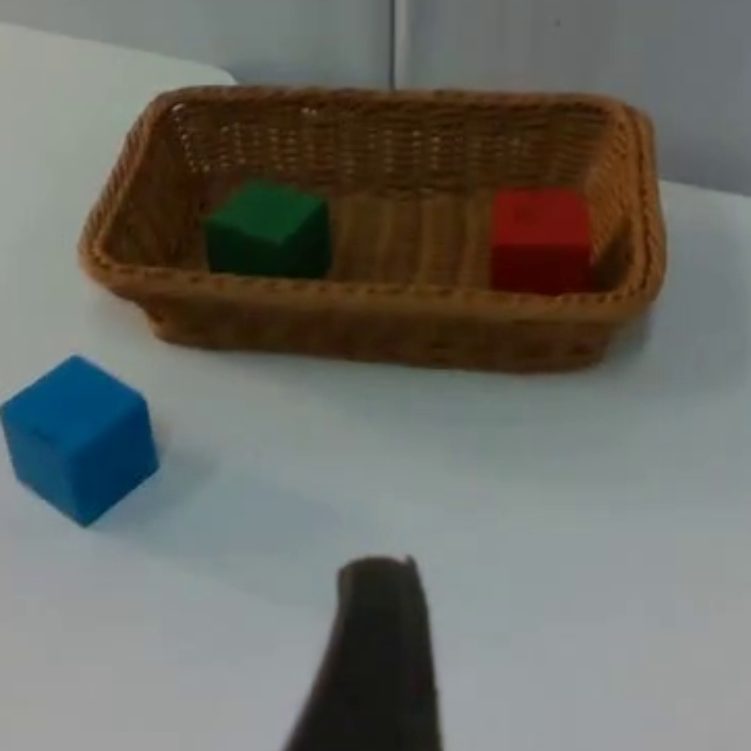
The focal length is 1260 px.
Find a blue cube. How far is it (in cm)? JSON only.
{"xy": [77, 428], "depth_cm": 57.1}
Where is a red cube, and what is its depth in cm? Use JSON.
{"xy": [542, 227], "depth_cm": 64.2}
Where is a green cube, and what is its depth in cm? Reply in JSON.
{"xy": [270, 231], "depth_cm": 65.5}
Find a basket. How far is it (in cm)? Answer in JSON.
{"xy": [409, 164], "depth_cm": 75.7}
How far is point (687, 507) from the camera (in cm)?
57.9
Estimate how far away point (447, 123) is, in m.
0.744
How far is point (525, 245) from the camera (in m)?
0.633
